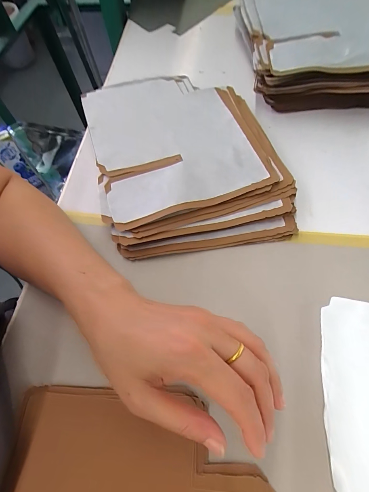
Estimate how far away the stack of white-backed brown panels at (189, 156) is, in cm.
35.7
